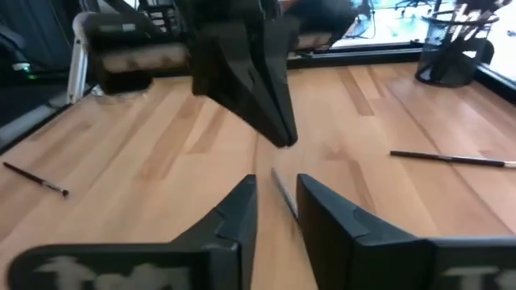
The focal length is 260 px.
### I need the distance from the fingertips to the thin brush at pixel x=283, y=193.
160 mm.

